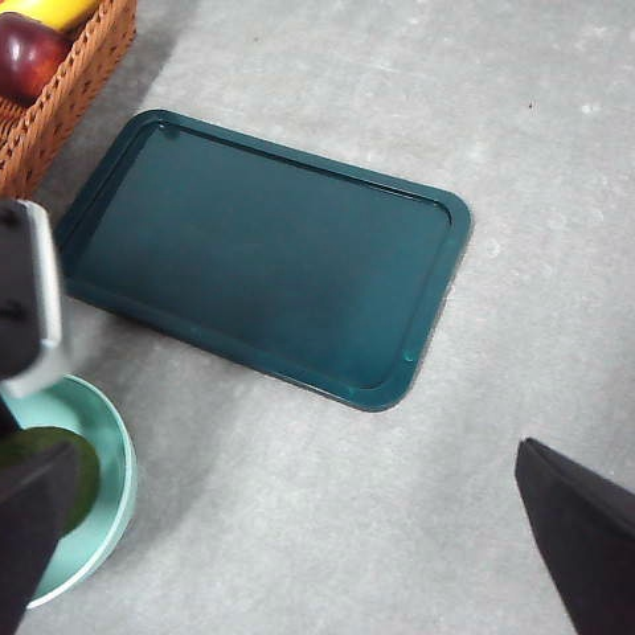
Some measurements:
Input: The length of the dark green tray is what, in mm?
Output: 275 millimeters
